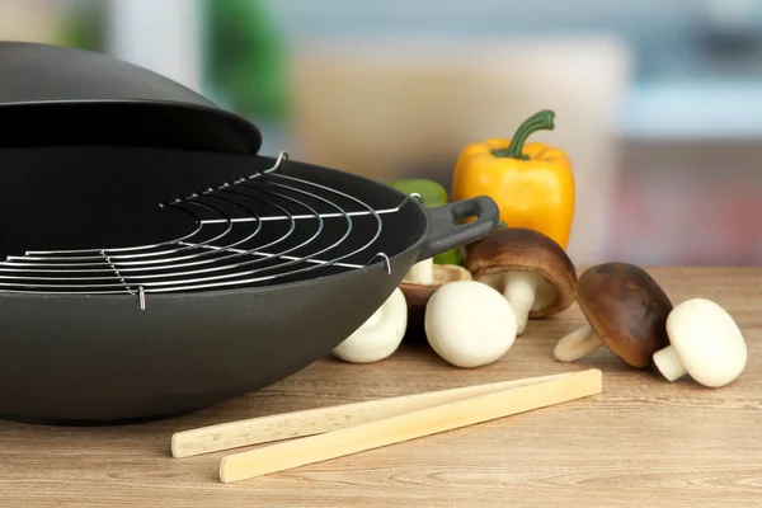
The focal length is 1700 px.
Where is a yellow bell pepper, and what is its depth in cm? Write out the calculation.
Location: (521, 179)
Endpoints: (466, 146), (573, 212)
Apparent size = √((573 - 466)² + (212 - 146)²) = 126 px
Actual size ≈ 7.8 cm
Depth = focal length × actual size / apparent size = 1700 × 7.8 / 126 = 105.2 cm
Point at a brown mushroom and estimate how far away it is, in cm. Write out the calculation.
Location: (619, 315)
Endpoints: (558, 360), (658, 285)
Apparent size = √((658 - 558)² + (360 - 285)²) = 125 px
Actual size ≈ 6.6 cm
Depth = focal length × actual size / apparent size = 1700 × 6.6 / 125 = 89.8 cm
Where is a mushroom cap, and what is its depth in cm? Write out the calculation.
Location: (526, 260)
Endpoints: (475, 241), (573, 287)
Apparent size = √((573 - 475)² + (287 - 241)²) = 108 px
Actual size ≈ 6.0 cm
Depth = focal length × actual size / apparent size = 1700 × 6.0 / 108 = 94.4 cm
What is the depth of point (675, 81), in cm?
111.7
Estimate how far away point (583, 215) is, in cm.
114.7
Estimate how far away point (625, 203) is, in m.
1.143
